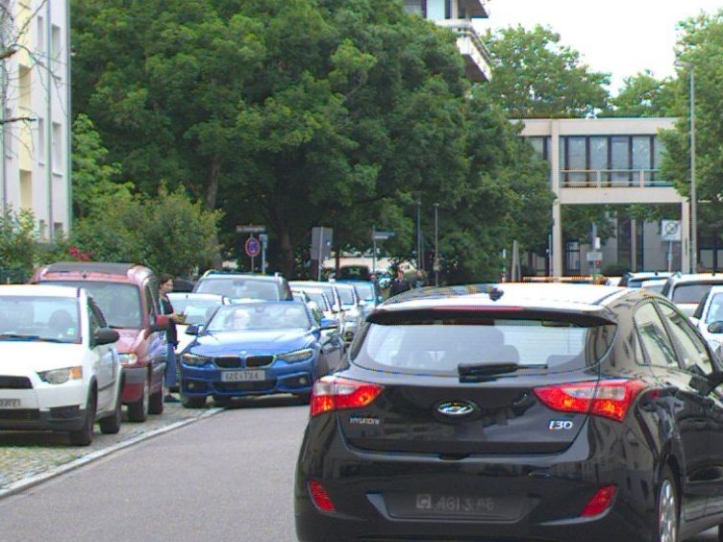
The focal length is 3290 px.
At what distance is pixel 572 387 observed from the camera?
1509cm

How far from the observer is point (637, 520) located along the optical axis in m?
14.9

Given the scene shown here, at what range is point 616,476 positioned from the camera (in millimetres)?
15013

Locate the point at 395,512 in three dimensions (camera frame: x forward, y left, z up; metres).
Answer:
(15.14, -0.16, -1.10)

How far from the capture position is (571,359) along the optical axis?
15.3m

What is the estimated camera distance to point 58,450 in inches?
1157

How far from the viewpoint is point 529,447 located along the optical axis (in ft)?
49.2

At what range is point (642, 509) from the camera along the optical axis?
1495 cm

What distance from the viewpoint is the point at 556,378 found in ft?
49.7

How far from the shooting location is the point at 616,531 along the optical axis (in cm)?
1503
